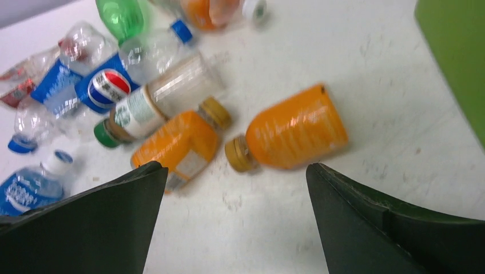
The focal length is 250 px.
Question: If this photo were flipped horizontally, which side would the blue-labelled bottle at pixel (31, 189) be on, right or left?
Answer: Right

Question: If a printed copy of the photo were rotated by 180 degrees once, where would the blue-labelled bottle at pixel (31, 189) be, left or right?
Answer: Right

